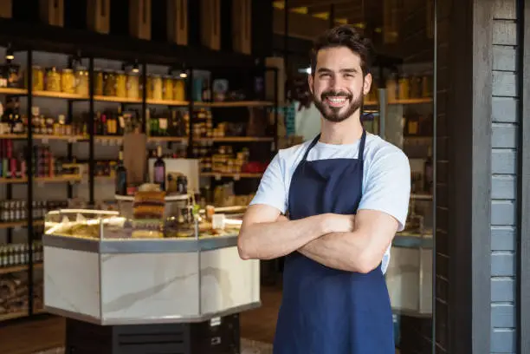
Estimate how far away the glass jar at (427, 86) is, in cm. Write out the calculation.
Opposite edges: (427, 75), (427, 97)
Physical size ≈ 9.8 cm
Apparent size = 97 − 75 = 22 px
Focal length ≈ 770 px
Depth = focal length × physical size ÷ apparent size = 770 × 9.8 ÷ 22 = 343.0 cm
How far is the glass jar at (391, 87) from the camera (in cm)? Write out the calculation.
Opposite edges: (392, 74), (393, 103)
Physical size ≈ 13.6 cm
Apparent size = √((393 − 392)² + (103 − 74)²) = 29 px
Depth = focal length × physical size ÷ apparent size = 770 × 13.6 ÷ 29 = 361.1 cm
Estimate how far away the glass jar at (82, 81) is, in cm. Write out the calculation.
Opposite edges: (81, 69), (82, 95)
Physical size ≈ 27.3 cm
Apparent size = √((82 − 81)² + (95 − 69)²) = 26 px
Depth = focal length × physical size ÷ apparent size = 770 × 27.3 ÷ 26 = 808.5 cm
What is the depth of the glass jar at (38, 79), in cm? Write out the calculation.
Opposite edges: (38, 66), (38, 90)
Physical size ≈ 24.8 cm
Apparent size = 90 − 66 = 24 px
Depth = focal length × physical size ÷ apparent size = 770 × 24.8 ÷ 24 = 795.7 cm
